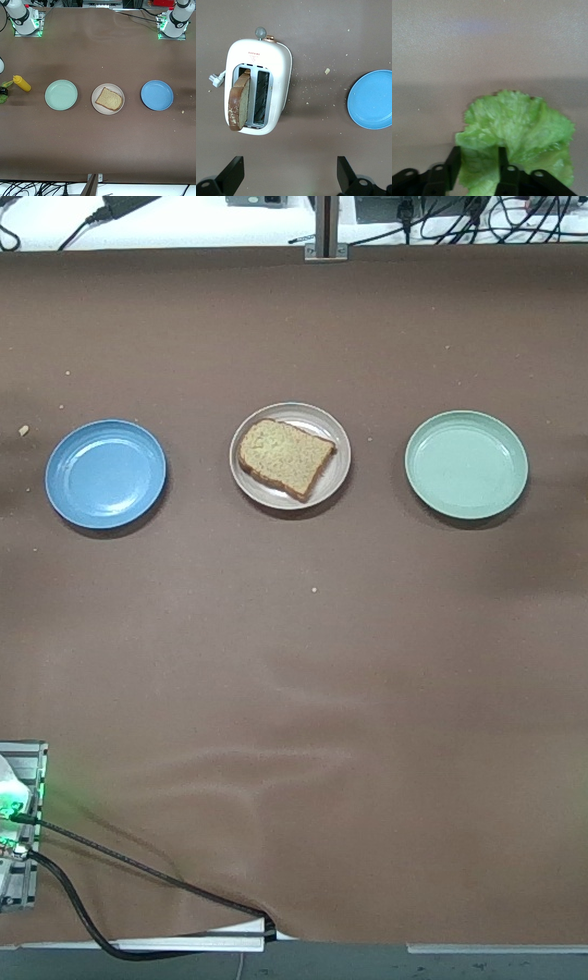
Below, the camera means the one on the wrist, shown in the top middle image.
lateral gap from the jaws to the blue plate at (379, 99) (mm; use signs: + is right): +266
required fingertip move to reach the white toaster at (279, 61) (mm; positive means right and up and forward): -35, +128, +181
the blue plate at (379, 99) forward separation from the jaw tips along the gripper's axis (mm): 358
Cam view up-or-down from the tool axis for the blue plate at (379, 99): up
